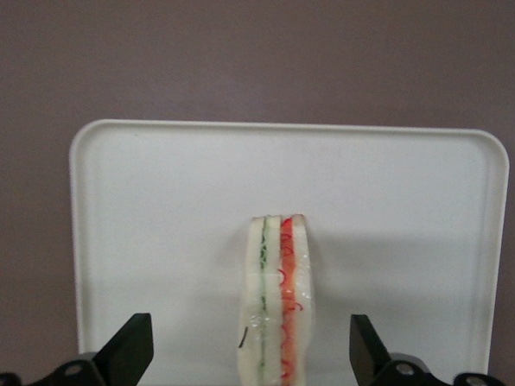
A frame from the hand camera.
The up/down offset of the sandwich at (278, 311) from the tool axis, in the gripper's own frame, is 2.9 centimeters down.
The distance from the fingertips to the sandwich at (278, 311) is 7.4 centimeters.
